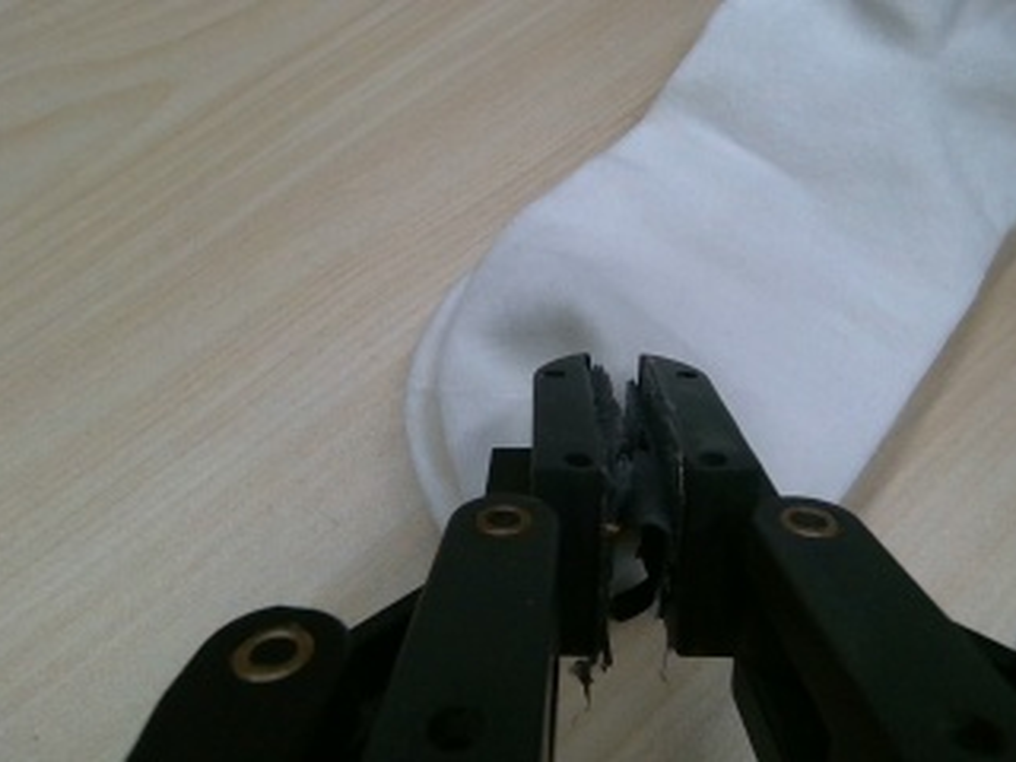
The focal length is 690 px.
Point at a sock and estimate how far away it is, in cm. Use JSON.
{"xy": [763, 246], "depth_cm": 13.5}
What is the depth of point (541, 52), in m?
0.188
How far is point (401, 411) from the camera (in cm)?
14.1
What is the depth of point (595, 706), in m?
0.119
